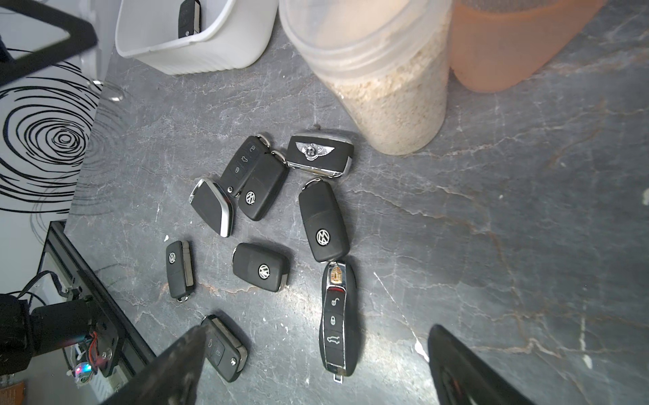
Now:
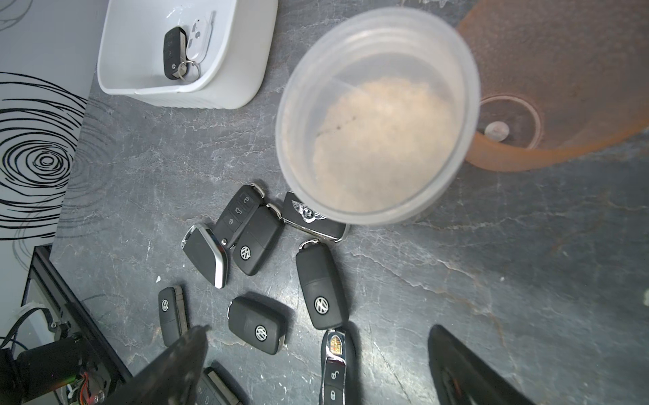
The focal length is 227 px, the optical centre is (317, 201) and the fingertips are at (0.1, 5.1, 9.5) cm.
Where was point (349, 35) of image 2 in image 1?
out of view
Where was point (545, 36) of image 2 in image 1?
out of view
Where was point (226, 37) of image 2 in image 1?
out of view
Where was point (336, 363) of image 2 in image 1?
[336, 290]
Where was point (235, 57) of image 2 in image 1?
[244, 6]
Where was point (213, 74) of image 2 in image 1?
[223, 18]
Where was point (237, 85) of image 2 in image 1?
[246, 37]
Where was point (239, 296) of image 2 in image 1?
[243, 243]
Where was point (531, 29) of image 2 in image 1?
out of view
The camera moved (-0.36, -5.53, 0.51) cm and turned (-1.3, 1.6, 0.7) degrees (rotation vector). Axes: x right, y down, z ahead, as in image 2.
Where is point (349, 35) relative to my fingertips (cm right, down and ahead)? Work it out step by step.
Same point in image 1: out of view, so can't triangulate
Depth: about 7.8 cm
Right of the camera: about 1.1 cm
Down from the camera: about -5.3 cm
From the fingertips = (right, down, depth) - fingertips = (1.1, -5.3, 7.8) - (0.1, 5.1, 9.5) = (1.0, -10.4, -1.7) cm
Between the fingers? no
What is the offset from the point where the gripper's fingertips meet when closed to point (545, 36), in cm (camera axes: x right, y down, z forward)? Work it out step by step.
Same point in image 1: out of view, so can't triangulate
Depth: about 11.3 cm
Right of the camera: about 11.4 cm
Down from the camera: about -7.7 cm
From the fingertips = (right, down, depth) - fingertips = (11.4, -7.7, 11.3) - (0.1, 5.1, 9.5) = (11.3, -12.8, 1.8) cm
Between the fingers? no
